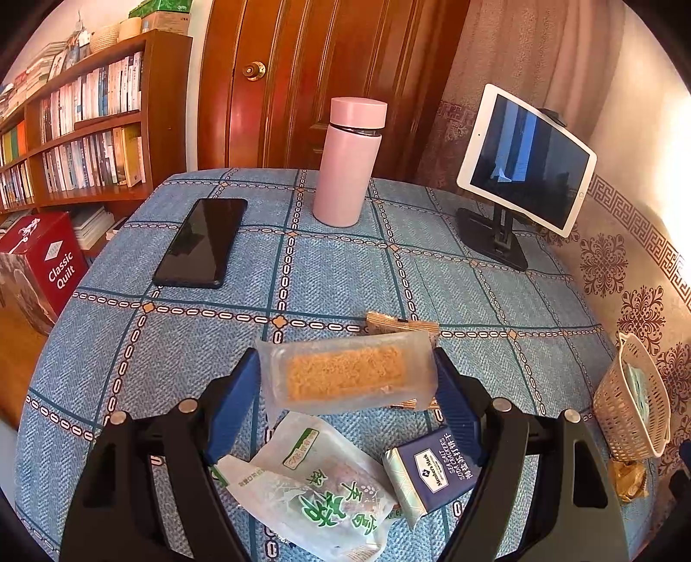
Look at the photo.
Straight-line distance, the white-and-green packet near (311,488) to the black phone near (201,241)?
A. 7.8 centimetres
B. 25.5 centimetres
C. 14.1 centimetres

B

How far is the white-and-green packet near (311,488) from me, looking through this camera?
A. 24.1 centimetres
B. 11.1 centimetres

B

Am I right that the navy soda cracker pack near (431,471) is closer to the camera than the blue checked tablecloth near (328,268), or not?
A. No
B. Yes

B

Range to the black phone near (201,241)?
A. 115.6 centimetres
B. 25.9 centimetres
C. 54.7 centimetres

B

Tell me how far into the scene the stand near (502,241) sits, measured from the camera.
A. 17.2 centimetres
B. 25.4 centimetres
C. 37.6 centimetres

C

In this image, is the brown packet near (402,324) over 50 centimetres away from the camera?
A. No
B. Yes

A

